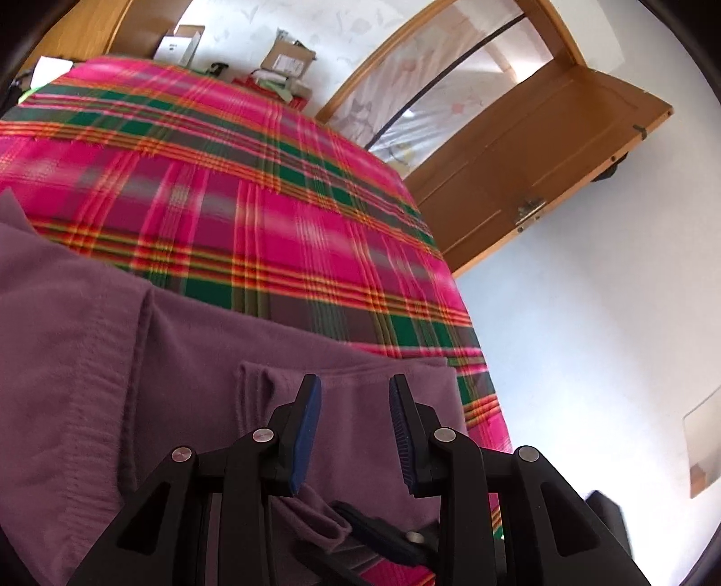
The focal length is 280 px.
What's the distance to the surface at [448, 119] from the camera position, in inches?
Approximately 58.7 inches.
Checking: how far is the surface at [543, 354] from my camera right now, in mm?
1040 millimeters, roughly.
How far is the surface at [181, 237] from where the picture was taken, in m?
0.173 meters, roughly.
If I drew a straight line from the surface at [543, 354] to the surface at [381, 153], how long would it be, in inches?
Around 63.1 inches.
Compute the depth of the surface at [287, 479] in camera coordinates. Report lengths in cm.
The camera is 6.2 centimeters from the surface at [287, 479].
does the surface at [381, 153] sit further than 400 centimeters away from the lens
no
